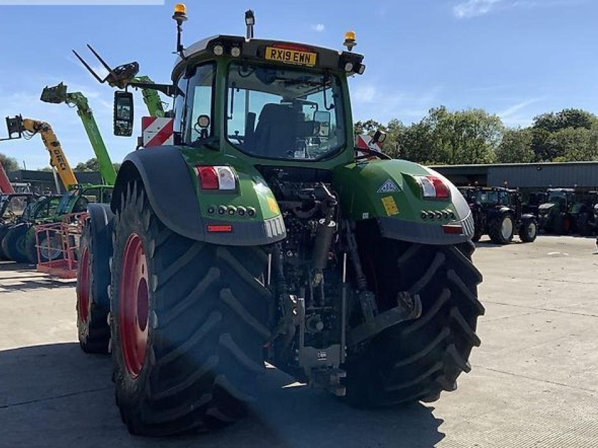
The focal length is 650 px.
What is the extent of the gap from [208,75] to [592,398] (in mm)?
3694

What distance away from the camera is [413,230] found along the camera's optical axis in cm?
397

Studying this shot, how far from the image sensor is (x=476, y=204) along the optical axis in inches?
886

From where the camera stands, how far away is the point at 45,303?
8.86m

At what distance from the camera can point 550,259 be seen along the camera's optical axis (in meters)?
16.5

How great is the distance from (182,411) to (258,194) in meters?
1.28

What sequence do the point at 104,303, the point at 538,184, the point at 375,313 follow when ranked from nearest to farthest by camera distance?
1. the point at 375,313
2. the point at 104,303
3. the point at 538,184

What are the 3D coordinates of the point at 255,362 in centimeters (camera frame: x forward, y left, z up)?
(362, 24, -76)

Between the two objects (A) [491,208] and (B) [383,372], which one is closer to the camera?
(B) [383,372]

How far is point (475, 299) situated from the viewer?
4.19 meters

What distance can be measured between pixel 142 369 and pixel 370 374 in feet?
5.00

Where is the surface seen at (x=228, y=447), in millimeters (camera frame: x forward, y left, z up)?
(3781, 405, -1286)

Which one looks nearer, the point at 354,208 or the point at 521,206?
the point at 354,208

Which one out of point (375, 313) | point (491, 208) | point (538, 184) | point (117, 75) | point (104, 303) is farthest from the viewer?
point (538, 184)

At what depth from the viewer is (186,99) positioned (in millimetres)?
4848

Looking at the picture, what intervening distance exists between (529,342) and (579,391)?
1.67 m

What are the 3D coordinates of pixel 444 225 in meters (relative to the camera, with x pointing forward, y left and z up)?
(4.05, -0.90, -0.01)

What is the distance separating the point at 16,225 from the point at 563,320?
1150cm

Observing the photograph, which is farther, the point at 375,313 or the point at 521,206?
the point at 521,206

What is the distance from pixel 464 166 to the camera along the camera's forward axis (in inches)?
1484

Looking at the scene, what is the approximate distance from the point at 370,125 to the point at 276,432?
415cm

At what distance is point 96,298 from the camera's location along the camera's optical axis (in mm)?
5692

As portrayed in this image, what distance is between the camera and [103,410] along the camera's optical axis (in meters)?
4.41
